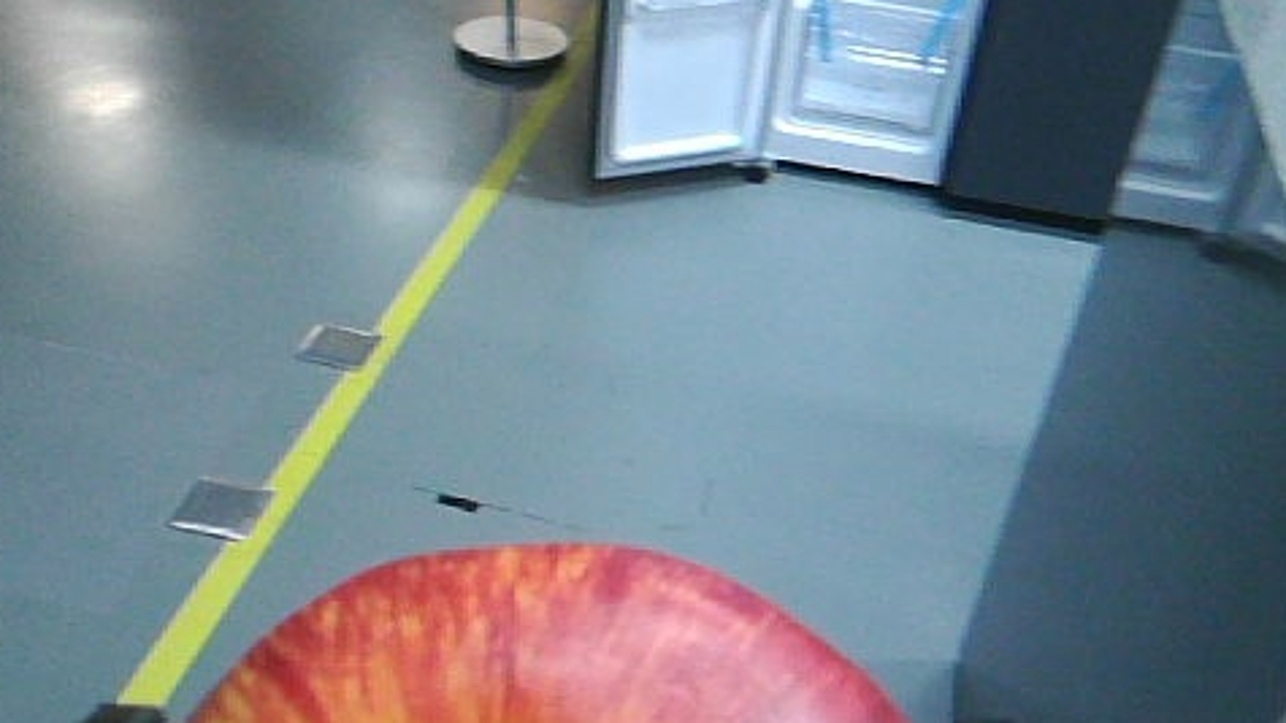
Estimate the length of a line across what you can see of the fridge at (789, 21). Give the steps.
True size ≈ 73.5 cm
Opposite edges: (604, 19), (977, 25)
Apparent size = √((977 − 604)² + (25 − 19)²) = 373 px
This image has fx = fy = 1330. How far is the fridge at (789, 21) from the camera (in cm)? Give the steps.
Depth = focal length × true size / apparent size = 1330 × 73.5 / 373 = 262.1 cm
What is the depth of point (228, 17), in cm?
334.7
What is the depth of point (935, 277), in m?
2.51
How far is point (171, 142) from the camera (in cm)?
280.8
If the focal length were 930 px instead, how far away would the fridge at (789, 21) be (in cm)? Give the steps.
Depth = focal length × true size / apparent size = 930 × 73.5 / 373 = 183.3 cm
